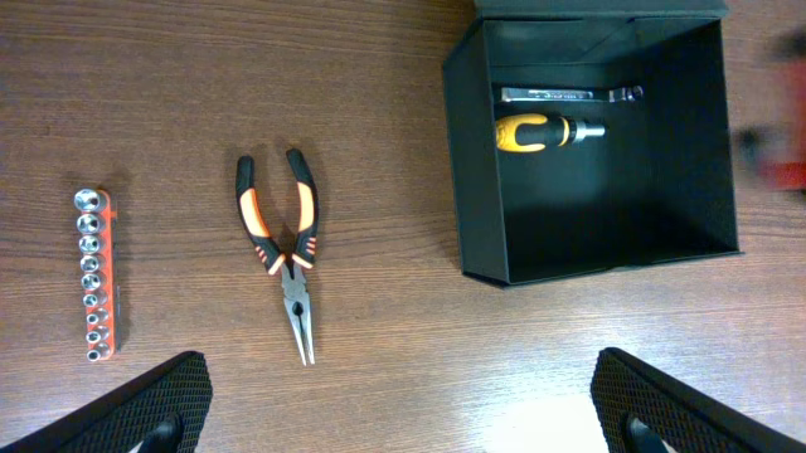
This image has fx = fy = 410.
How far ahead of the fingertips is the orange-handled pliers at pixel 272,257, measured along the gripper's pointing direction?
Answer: Around 19.0 cm
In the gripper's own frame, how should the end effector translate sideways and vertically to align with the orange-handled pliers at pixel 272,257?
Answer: Left by 9.7 cm, down by 8.1 cm
